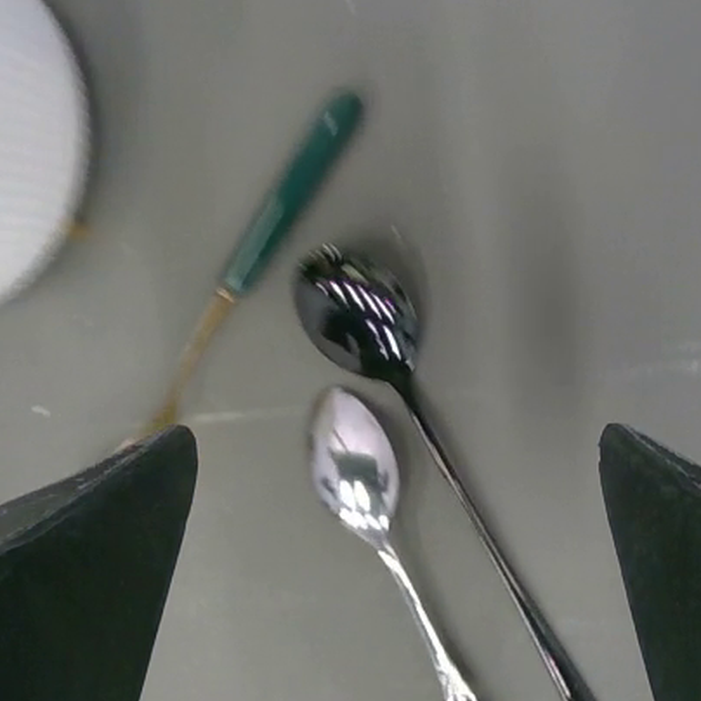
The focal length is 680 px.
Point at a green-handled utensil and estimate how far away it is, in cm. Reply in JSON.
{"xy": [337, 122], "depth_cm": 23.6}
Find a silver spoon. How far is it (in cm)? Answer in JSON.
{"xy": [356, 483], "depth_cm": 25.4}
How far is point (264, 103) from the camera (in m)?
0.250
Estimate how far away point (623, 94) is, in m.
0.225
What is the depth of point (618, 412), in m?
0.237
